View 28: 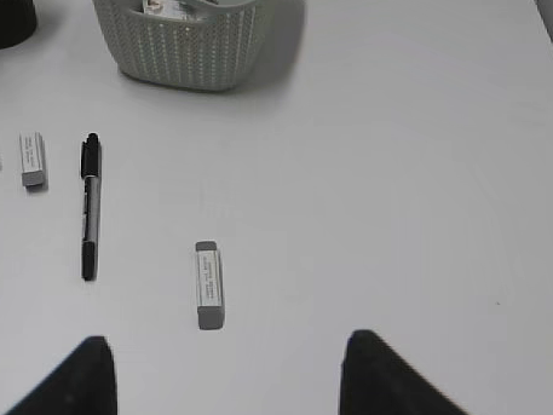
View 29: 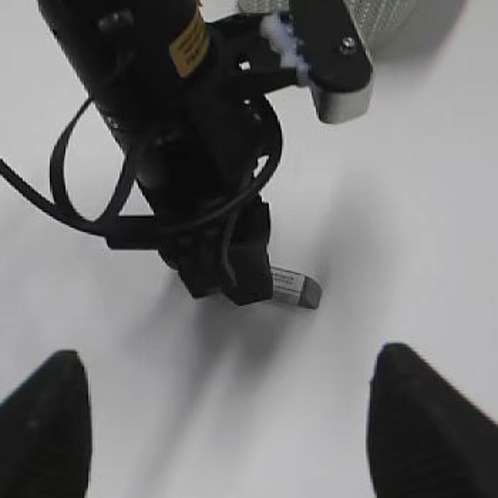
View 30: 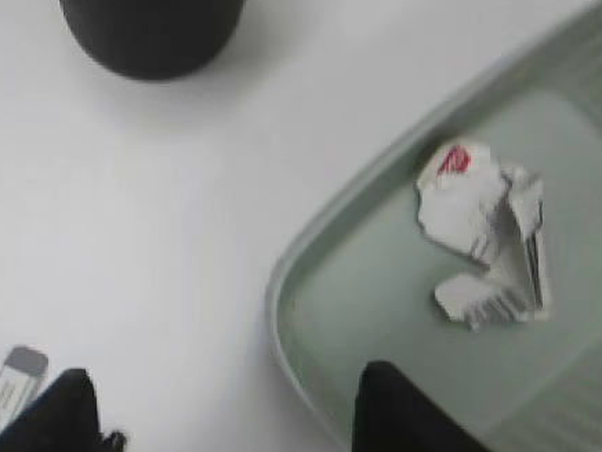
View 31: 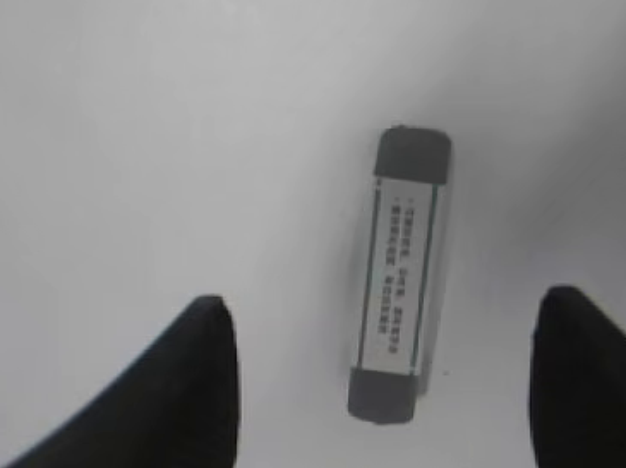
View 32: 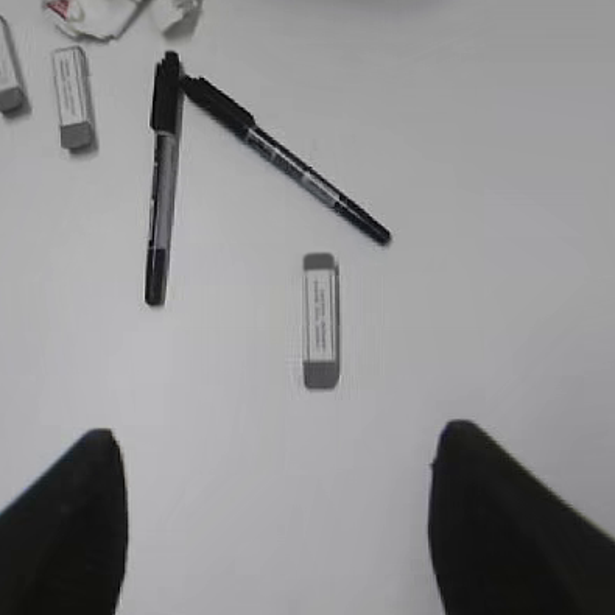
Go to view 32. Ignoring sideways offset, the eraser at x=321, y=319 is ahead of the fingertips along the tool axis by 23.4 cm.
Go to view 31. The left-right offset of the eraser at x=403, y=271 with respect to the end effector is 0.5 cm to the right.
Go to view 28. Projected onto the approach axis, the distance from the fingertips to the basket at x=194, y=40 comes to 40.1 cm.
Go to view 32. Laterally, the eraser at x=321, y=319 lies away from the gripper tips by 2.4 cm to the right.
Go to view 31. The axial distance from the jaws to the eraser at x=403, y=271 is 5.7 cm.
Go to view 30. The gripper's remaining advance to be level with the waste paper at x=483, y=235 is 18.0 cm.
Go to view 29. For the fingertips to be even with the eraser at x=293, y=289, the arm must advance 24.0 cm.
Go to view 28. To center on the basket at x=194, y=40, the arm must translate left.
